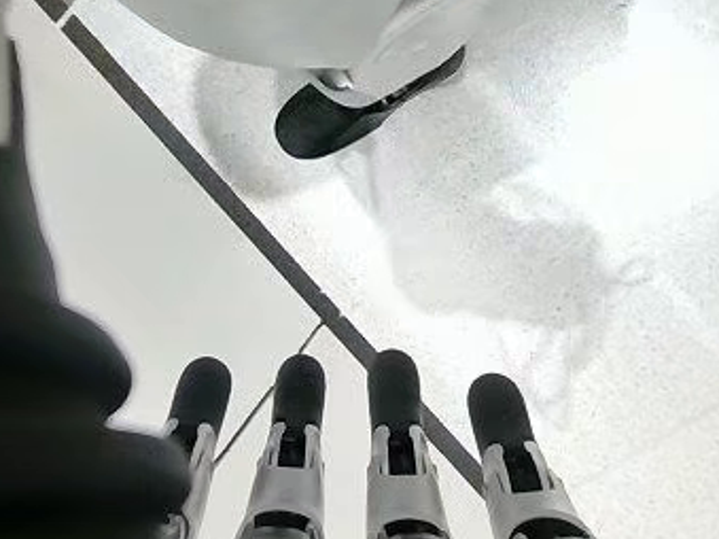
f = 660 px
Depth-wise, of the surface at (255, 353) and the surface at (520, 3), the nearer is the surface at (255, 353).
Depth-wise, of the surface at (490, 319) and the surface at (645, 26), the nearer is the surface at (645, 26).
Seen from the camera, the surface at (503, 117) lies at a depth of six hundred ten millimetres.
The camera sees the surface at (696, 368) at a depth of six hundred forty-eight millimetres.
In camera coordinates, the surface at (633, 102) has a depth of five hundred ninety-one millimetres.
